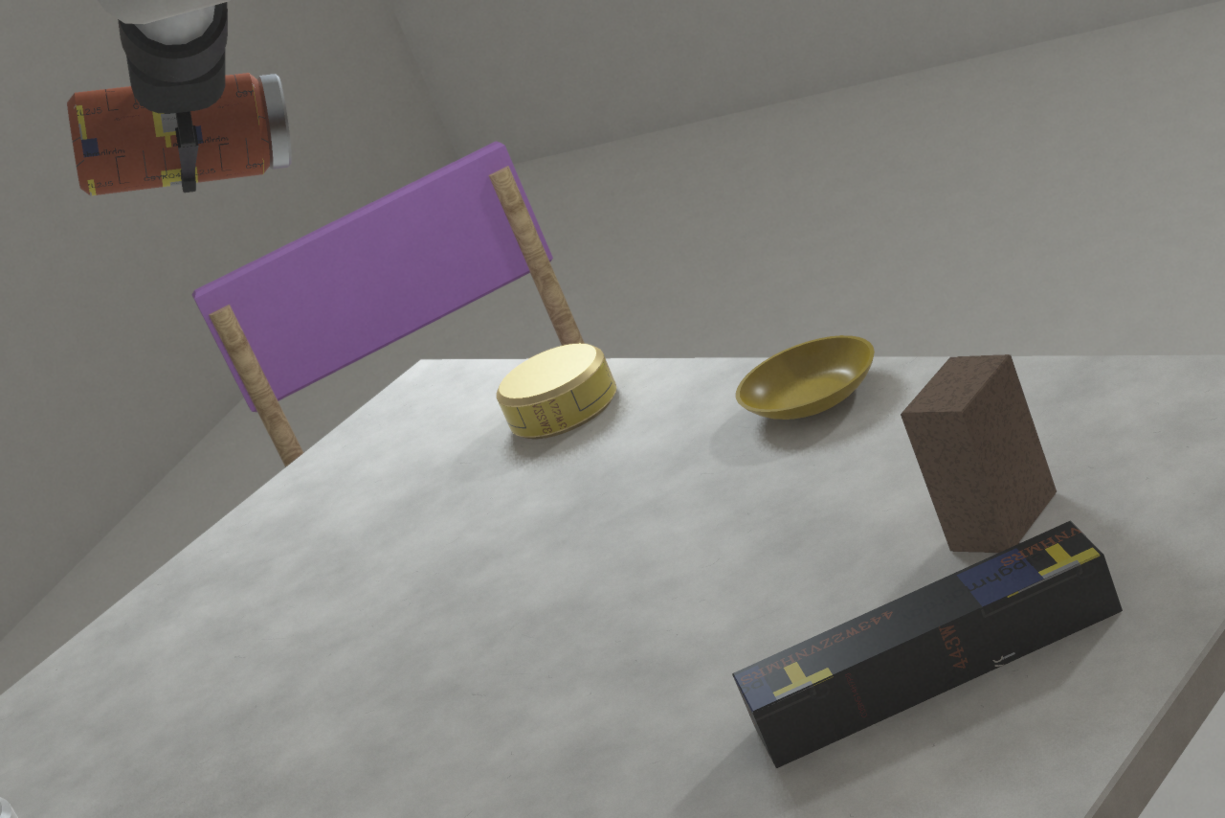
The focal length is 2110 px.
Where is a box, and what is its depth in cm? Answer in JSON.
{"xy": [927, 642], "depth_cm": 105.5}
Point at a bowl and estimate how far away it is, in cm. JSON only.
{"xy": [806, 377], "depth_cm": 144.6}
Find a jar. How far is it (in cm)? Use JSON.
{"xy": [148, 140], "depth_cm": 142.9}
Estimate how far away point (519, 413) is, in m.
1.528
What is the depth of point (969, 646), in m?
1.060
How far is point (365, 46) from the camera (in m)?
5.350
